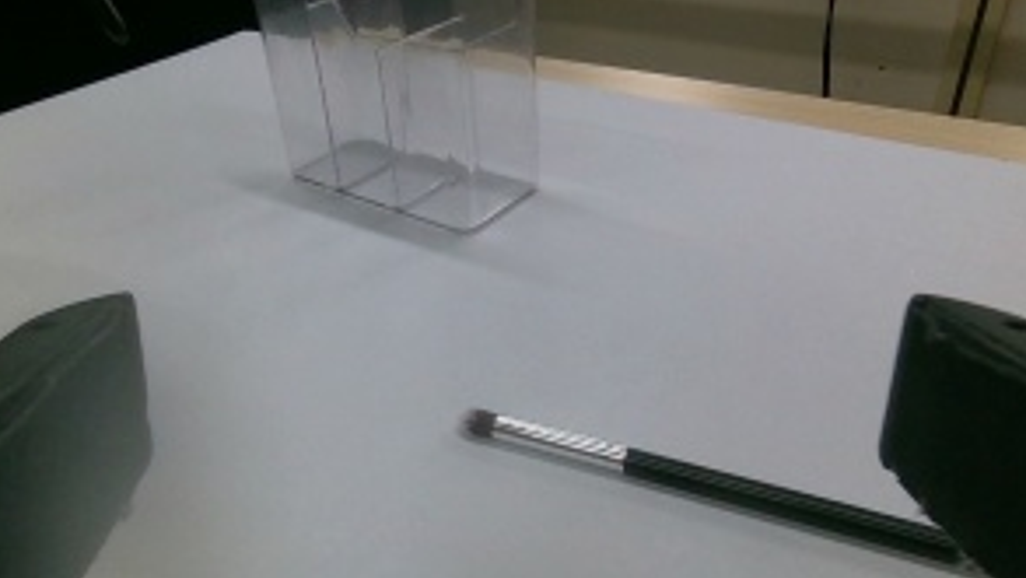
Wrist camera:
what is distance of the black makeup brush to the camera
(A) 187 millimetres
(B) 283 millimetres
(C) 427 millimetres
(A)
